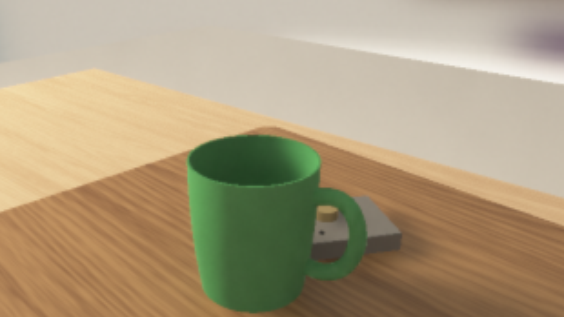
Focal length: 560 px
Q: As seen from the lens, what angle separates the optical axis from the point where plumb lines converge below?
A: 67 degrees
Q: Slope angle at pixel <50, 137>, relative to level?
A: 0 degrees
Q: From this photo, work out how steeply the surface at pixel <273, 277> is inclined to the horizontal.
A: 83 degrees
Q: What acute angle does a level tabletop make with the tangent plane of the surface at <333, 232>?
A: 2 degrees
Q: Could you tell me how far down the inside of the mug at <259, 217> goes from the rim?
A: 8.0 cm
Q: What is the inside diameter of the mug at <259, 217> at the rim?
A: 7.3 cm
